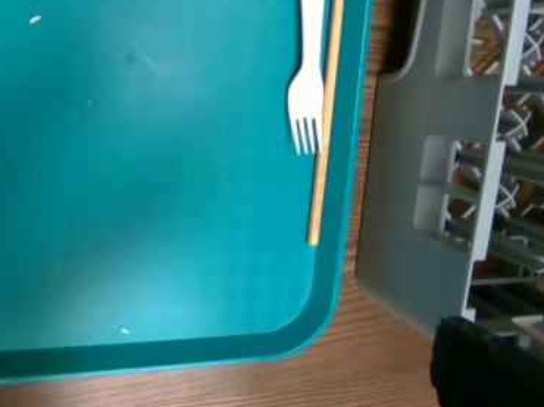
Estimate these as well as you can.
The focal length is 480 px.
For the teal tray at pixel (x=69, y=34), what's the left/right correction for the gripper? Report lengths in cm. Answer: left 8.1
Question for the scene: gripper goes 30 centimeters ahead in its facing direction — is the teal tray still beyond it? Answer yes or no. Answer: No
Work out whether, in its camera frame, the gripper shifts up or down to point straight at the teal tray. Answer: up
